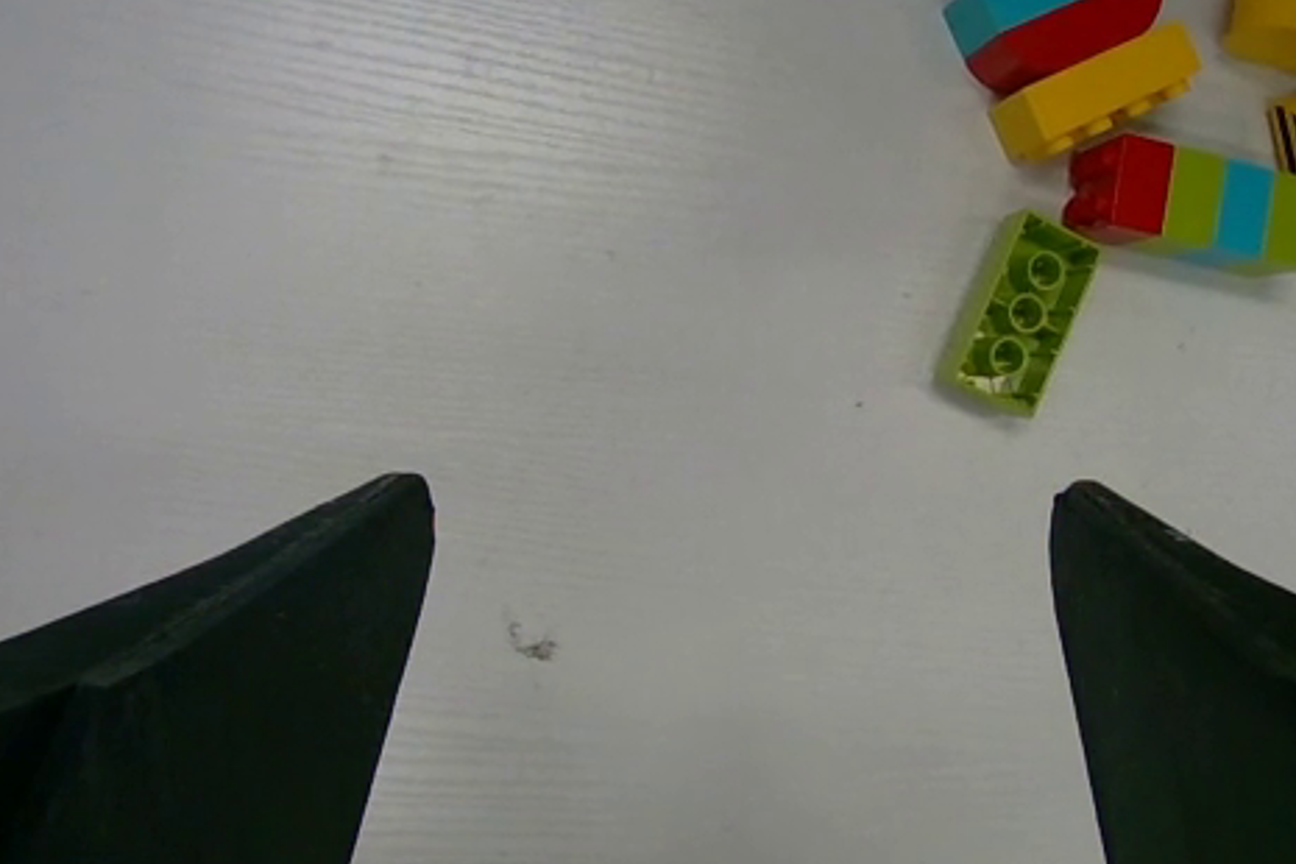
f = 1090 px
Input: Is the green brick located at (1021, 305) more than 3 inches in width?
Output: No.
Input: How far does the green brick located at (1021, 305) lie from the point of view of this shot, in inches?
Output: ~14.5 inches.
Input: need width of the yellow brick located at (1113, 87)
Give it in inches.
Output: ~0.9 inches.
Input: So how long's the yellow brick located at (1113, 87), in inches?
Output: ~2.7 inches.
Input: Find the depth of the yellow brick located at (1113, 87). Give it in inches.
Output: ~14.0 inches.
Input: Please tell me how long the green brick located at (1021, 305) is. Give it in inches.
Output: ~2.5 inches.
